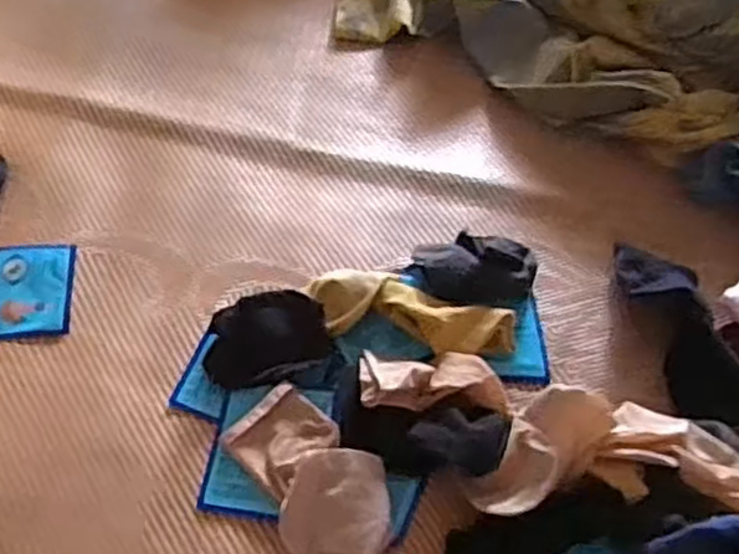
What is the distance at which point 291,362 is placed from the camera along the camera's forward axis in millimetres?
650

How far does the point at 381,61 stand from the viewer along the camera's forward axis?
887 mm

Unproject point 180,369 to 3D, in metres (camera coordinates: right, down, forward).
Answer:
(-0.148, 0.073, 0.659)

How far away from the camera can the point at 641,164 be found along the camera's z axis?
811mm

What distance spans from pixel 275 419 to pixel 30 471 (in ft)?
0.584

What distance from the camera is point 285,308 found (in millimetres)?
665

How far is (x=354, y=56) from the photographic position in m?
0.885

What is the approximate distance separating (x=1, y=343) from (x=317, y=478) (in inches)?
10.76

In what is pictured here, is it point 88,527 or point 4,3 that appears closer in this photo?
point 88,527

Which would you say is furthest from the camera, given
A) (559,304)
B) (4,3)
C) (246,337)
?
(4,3)

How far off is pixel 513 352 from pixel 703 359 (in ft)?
0.474

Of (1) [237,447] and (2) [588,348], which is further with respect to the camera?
(2) [588,348]

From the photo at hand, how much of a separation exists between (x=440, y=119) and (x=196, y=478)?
1.462 ft

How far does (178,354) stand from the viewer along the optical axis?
0.667 meters

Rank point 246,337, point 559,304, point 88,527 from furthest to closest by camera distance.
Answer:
point 559,304
point 246,337
point 88,527

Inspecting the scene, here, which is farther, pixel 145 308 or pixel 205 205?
pixel 205 205

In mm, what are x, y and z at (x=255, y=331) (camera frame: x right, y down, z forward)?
(-89, 42, 658)

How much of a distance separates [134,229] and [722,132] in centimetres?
55.0

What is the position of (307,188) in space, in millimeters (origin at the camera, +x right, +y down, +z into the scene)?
(-58, -82, 780)

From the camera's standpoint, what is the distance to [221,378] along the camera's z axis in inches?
25.49

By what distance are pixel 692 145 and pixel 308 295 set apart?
1.297 ft

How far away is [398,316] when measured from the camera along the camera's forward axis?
694 mm

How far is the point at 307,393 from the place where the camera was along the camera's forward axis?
647 millimetres
